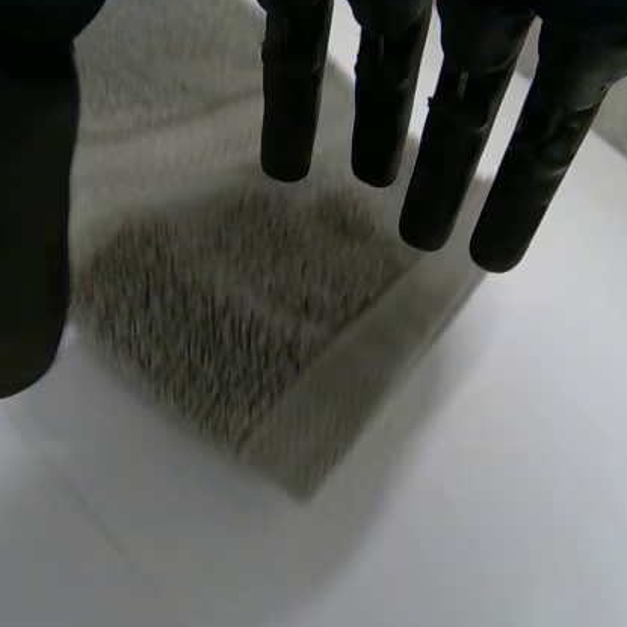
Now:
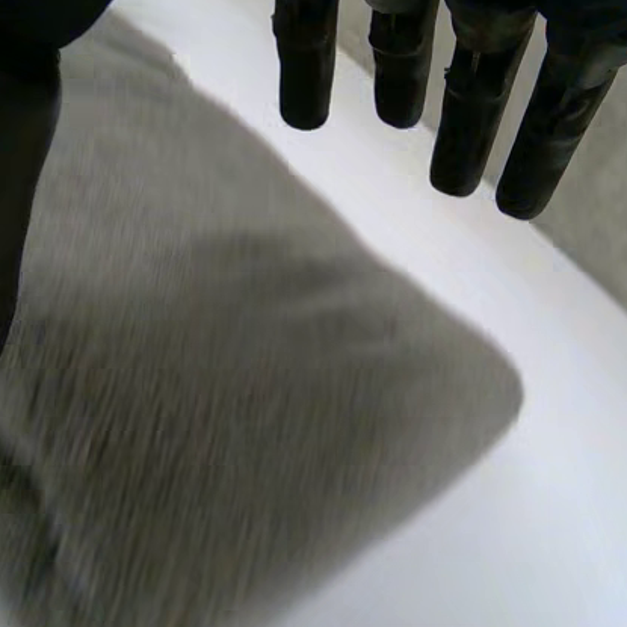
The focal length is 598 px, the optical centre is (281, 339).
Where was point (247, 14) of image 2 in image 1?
out of view
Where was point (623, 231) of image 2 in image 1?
out of view
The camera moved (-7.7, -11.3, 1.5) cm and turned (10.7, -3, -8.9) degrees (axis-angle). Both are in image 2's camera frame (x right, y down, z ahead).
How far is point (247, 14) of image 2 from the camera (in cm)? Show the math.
Same point in image 1: out of view, so can't triangulate
Depth ≈ 61.4 cm
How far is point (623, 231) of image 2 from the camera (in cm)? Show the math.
Same point in image 1: out of view, so can't triangulate
Depth ≈ 54.3 cm
